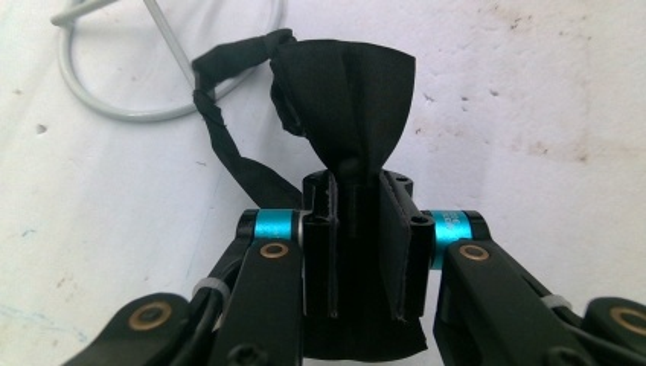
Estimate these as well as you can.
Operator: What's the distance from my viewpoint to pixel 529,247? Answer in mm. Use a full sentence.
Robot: The estimated depth of pixel 529,247 from the camera is 137 millimeters.
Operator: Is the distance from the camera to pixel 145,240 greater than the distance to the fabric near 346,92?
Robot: Yes.
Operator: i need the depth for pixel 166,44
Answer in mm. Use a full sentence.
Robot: Pixel 166,44 lies at roughly 189 millimeters from the camera.
